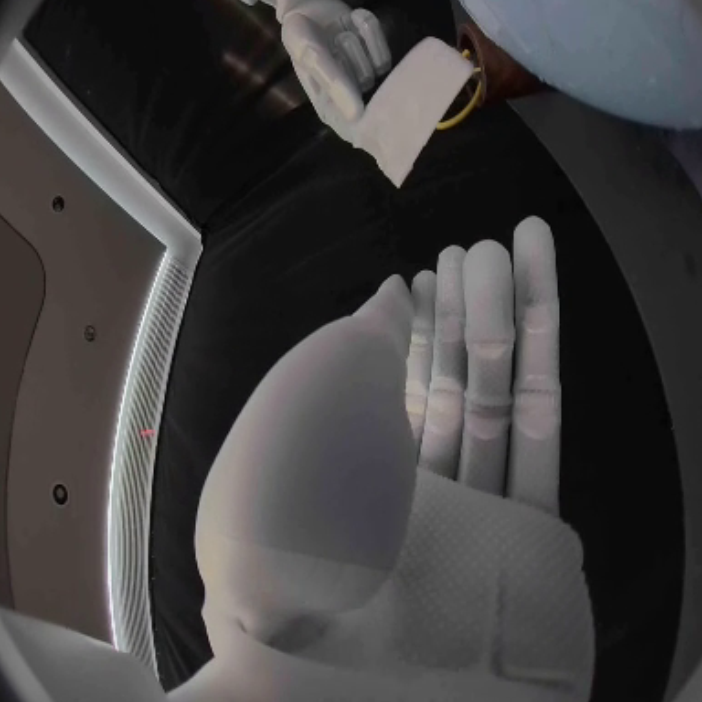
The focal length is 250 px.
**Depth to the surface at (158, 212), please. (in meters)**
1.089 meters

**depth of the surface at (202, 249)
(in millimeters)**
1363 millimeters

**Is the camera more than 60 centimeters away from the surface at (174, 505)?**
yes

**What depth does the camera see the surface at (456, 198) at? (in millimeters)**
655 millimeters

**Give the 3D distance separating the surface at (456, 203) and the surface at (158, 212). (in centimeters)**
151.8 centimeters

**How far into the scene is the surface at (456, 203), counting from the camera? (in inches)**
25.6 inches

